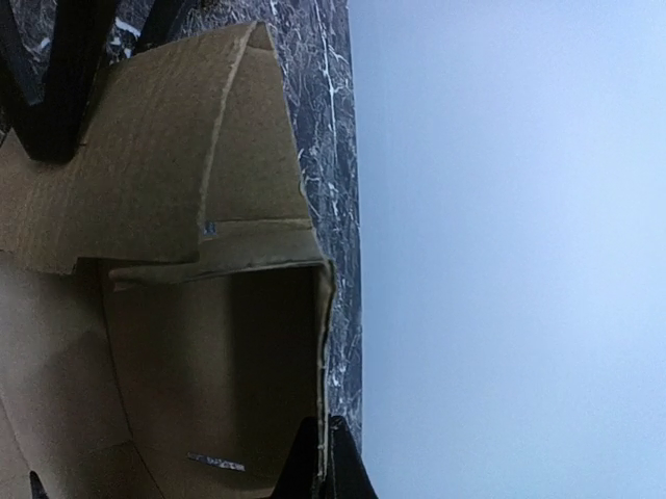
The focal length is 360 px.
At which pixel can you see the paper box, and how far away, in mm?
[157,177], 63 mm

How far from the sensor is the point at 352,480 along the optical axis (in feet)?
0.203

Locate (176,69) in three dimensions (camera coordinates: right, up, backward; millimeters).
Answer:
(-32, 40, -67)

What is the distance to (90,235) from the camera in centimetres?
6.5

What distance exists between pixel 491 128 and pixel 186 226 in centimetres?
51.8

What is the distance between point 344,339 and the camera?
0.465 metres

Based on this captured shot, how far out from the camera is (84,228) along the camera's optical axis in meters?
0.066

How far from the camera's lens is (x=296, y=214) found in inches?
4.39

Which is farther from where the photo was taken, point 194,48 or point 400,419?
point 400,419

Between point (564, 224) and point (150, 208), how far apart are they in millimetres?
524

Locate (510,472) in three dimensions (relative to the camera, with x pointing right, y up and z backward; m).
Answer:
(0.310, -0.368, -0.455)

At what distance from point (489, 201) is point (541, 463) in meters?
0.435

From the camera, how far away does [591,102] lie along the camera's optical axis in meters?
0.394

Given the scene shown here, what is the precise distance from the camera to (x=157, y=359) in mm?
150

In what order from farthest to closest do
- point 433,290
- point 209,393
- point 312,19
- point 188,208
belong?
point 433,290 > point 312,19 > point 209,393 > point 188,208

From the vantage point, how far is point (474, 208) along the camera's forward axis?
482 millimetres

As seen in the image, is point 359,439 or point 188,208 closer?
point 188,208

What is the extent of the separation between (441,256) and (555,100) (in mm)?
299
